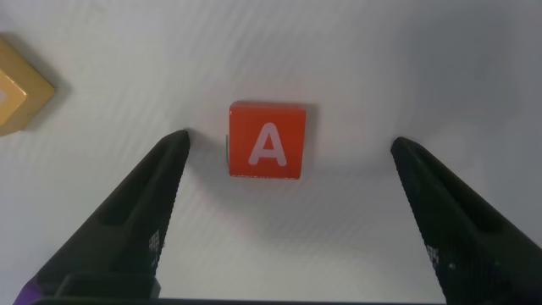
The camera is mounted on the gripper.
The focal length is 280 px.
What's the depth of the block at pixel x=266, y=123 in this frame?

Around 10.7 cm.

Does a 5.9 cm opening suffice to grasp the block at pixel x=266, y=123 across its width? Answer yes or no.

Yes.

